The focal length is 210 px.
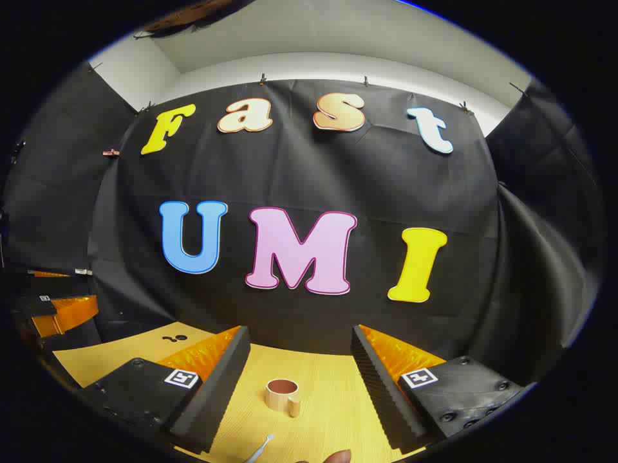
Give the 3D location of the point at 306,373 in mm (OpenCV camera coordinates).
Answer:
(-1, 524, 523)

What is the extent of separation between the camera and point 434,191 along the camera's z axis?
62.4 cm

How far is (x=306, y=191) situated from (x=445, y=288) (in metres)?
0.622

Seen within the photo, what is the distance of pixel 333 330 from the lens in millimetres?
643

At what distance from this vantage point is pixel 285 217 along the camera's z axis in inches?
26.21

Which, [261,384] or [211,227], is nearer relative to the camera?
[261,384]

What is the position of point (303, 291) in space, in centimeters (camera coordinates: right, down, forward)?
(-1.7, 22.3, 65.1)

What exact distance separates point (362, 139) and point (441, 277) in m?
0.619

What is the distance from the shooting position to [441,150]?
63.3 cm

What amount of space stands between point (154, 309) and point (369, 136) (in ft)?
4.157

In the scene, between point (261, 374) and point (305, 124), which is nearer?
point (261, 374)

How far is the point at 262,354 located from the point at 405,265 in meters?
0.634

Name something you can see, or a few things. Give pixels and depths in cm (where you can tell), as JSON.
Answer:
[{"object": "toothbrush", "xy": [261, 449]}, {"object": "empty cup", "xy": [282, 393], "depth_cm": 34.0}]

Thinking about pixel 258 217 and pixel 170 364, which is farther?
pixel 258 217

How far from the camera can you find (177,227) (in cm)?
68.0

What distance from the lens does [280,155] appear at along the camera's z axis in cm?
68.7

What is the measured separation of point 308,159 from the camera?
68.3 cm

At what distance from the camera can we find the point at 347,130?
673 mm
